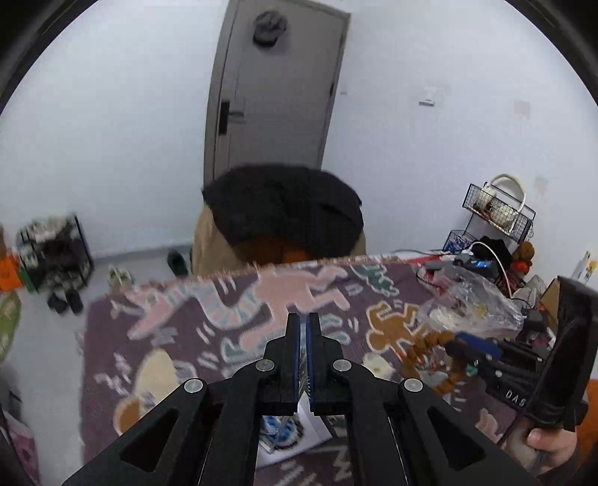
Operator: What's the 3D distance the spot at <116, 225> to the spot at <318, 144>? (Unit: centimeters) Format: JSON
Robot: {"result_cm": 164.3}
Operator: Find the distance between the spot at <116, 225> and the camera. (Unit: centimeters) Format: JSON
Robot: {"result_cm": 126.1}
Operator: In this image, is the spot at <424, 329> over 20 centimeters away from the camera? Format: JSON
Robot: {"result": true}
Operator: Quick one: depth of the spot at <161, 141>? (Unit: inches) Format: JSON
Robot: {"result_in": 44.1}
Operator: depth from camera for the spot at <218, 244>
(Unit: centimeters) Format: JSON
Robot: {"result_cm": 56.1}
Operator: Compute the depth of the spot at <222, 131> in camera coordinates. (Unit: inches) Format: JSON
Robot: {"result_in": 49.9}
